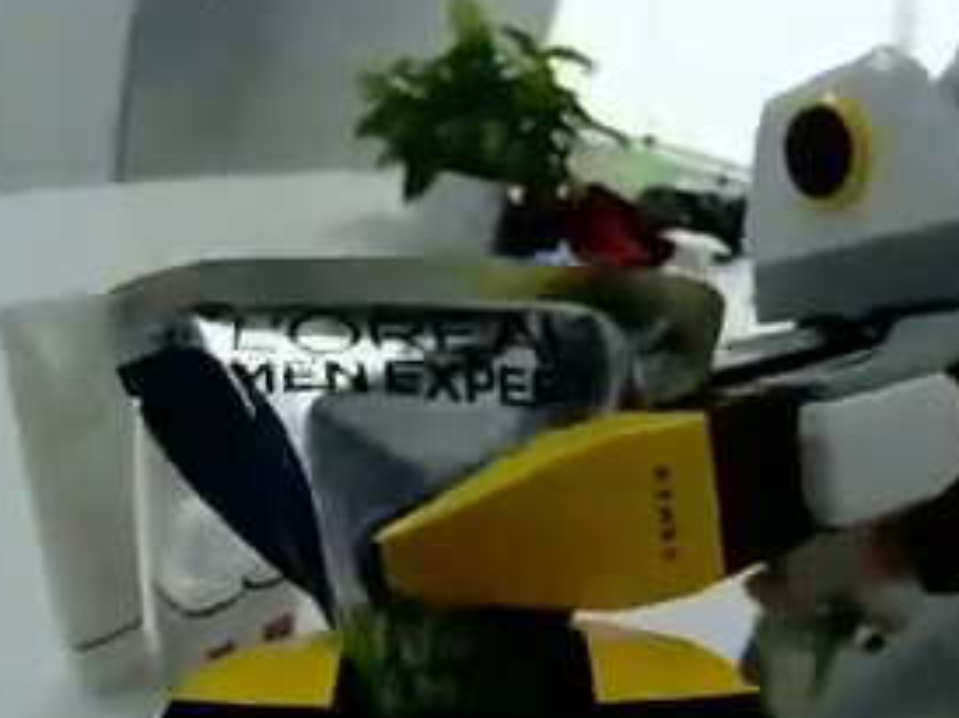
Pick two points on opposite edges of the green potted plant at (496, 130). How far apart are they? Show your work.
Physical span ≈ 27.1 cm
Endpoints: (432, 58), (552, 194)
Apparent span = √((552 − 432)² + (194 − 58)²) = 181 px
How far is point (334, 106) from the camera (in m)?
2.81
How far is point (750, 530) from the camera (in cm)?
10.2
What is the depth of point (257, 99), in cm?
299.1
